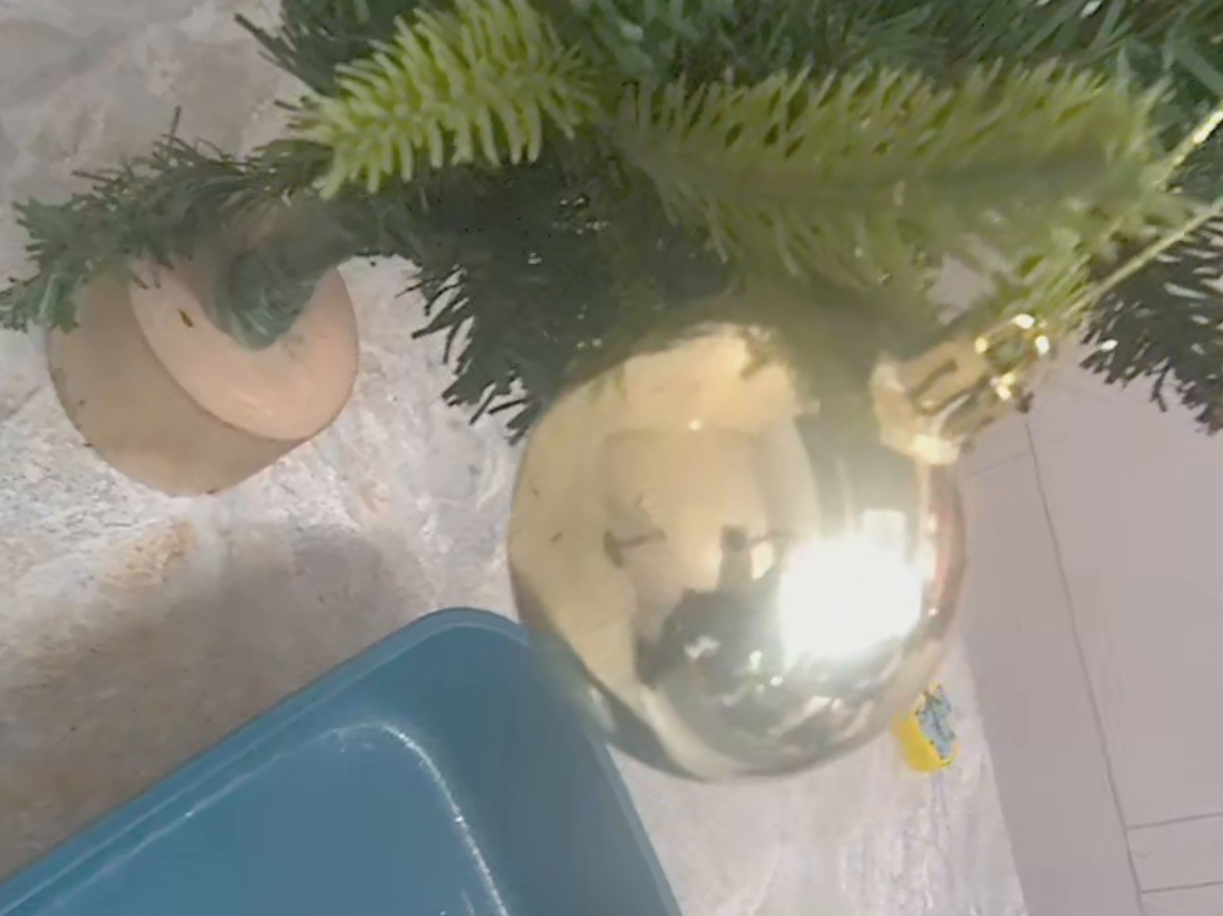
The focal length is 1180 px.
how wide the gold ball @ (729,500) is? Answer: 52 millimeters
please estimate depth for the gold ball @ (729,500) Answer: 132 millimeters
